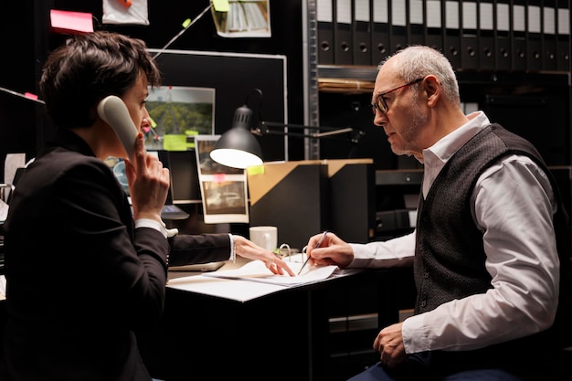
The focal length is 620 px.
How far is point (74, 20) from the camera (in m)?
2.20
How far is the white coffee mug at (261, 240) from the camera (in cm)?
201.8
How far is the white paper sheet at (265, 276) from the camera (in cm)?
165.6
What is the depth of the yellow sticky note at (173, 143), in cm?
236.7
